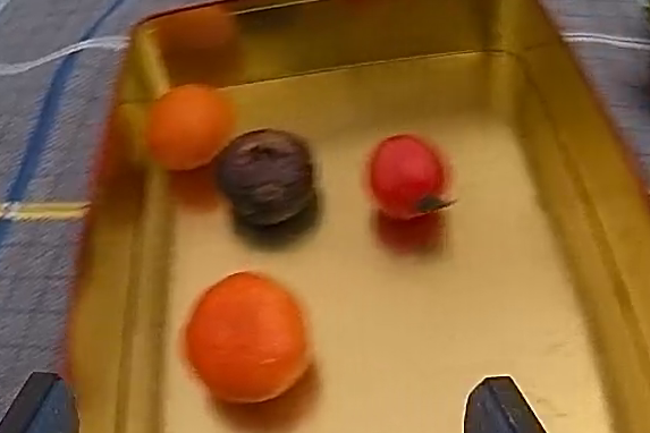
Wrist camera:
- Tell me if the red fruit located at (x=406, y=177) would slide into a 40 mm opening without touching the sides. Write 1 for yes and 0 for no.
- 1
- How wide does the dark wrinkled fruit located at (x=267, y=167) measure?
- 35 mm
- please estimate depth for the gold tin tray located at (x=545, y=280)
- 232 mm
